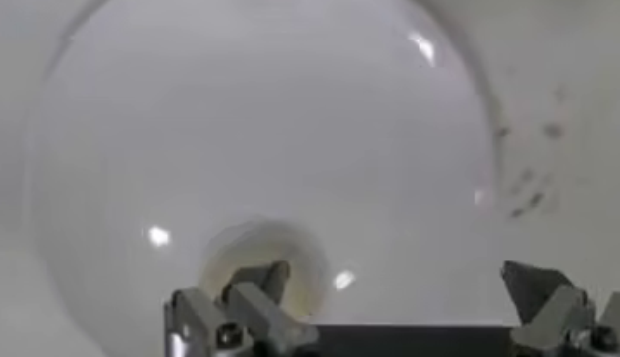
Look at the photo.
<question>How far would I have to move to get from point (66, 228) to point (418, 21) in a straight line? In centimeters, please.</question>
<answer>27.8</answer>
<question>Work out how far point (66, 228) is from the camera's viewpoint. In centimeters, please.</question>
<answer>39.5</answer>
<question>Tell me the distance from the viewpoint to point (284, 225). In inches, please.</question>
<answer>16.2</answer>
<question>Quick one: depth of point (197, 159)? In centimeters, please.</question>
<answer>40.2</answer>
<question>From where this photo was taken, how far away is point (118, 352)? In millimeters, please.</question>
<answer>408</answer>
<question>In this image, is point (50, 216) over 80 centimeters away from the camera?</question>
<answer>Nope</answer>
